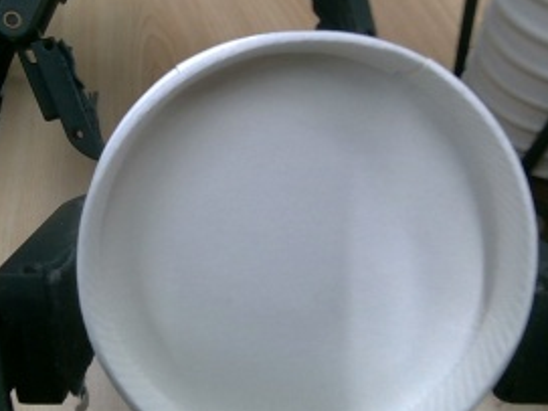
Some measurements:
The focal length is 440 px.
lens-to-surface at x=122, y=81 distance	31.5 centimeters.
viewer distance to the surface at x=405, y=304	7.3 centimeters.
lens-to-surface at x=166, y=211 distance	6.5 centimeters.
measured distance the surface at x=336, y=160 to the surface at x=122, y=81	28.8 centimeters.
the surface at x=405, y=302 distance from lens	7.3 centimeters.
